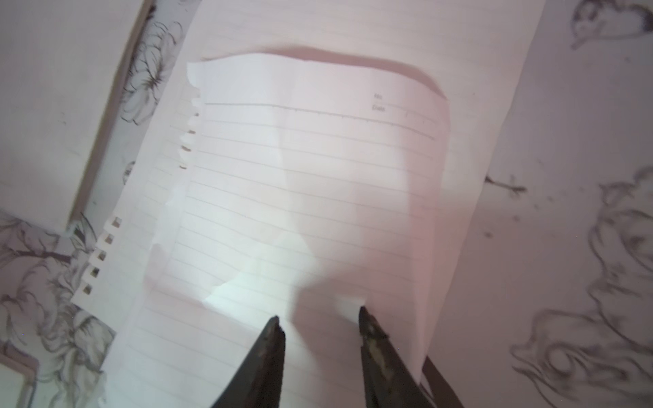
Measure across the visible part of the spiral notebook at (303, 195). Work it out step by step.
Physical span ≈ 17.7 cm
Edges: (143, 141), (459, 248)
Span in the image = sqrt((459 - 143)^2 + (248 - 141)^2) = 334 px
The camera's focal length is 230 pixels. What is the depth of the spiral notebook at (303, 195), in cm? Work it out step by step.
Depth = focal length * physical span / span in the image = 230 * 17.7 / 334 = 12.2 cm
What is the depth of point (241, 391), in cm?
5.9
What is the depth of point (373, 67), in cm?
11.2
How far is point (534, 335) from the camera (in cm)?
8.7
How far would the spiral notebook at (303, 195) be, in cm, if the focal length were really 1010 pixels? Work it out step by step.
Depth = focal length * physical span / span in the image = 1010 * 17.7 / 334 = 53.5 cm
